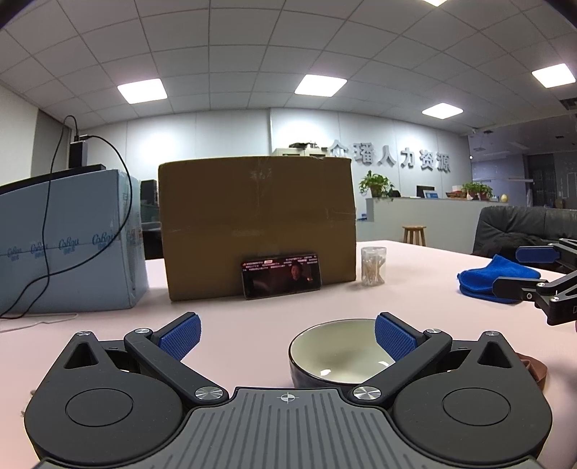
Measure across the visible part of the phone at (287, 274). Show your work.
True size ≈ 16.3 cm
Opposite edges: (242, 280), (320, 271)
Size in the image = sqrt((320 - 242)^2 + (280 - 271)^2) = 79 px
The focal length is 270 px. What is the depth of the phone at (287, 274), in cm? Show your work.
Depth = focal length * true size / size in the image = 270 * 16.3 / 79 = 55.7 cm
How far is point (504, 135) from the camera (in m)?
4.123
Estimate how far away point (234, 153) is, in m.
4.062
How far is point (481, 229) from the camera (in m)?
1.682
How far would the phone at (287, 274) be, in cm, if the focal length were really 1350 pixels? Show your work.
Depth = focal length * true size / size in the image = 1350 * 16.3 / 79 = 278.5 cm
